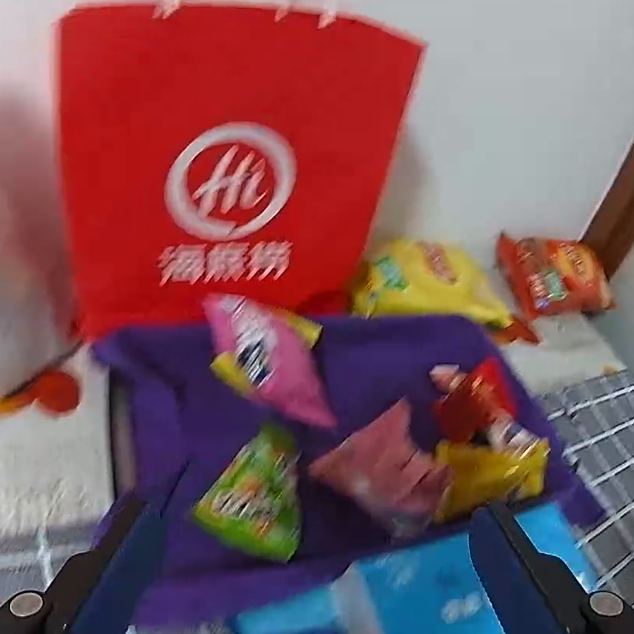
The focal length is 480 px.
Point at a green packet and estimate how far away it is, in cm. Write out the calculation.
Pixel: (251, 502)
Opposite edges: (227, 467), (301, 527)
Span in pixels = √((301 − 227)² + (527 − 467)²) = 95 px
True span ≈ 6.0 cm
Depth = focal length × true span / span in pixels = 480 × 6.0 / 95 = 30.3 cm
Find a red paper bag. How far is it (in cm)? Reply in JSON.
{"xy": [231, 168], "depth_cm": 28.6}
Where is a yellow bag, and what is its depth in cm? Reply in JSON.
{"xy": [430, 280], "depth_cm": 46.3}
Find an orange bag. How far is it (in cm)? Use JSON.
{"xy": [554, 276], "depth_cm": 54.3}
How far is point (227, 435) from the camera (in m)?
0.342
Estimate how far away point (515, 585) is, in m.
0.083
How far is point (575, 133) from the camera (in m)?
0.470
